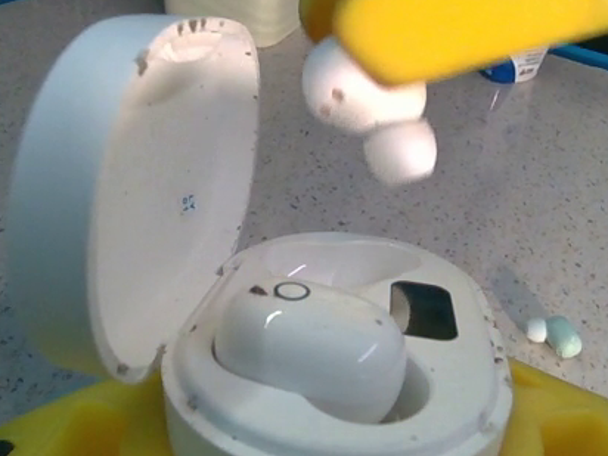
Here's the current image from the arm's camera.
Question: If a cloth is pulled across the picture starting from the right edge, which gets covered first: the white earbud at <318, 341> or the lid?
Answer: the white earbud

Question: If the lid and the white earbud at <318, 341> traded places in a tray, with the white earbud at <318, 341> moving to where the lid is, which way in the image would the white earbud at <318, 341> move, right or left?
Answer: left

